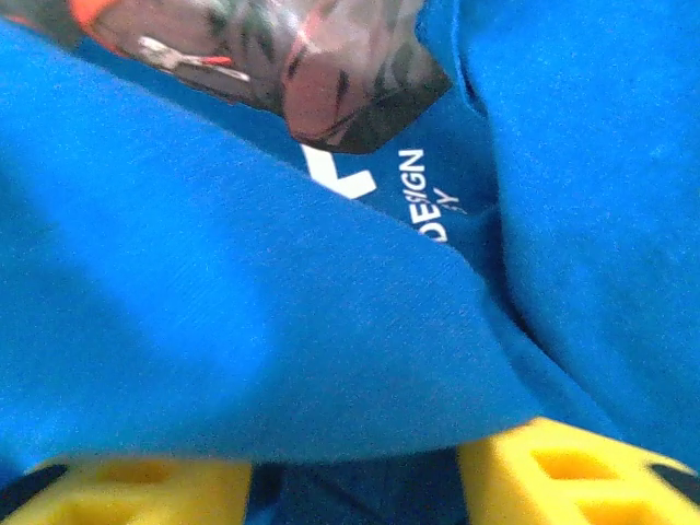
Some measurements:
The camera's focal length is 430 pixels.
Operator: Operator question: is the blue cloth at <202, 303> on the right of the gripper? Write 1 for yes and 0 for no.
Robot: 0
